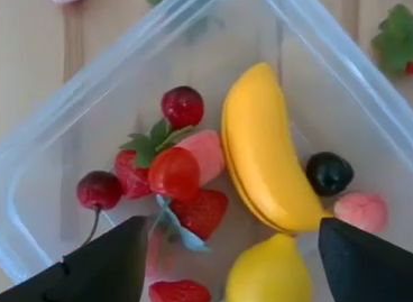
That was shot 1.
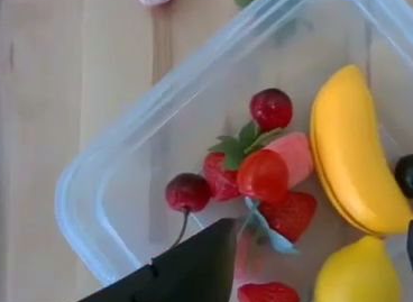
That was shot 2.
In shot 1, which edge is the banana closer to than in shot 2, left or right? left
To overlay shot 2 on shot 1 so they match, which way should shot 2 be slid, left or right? left
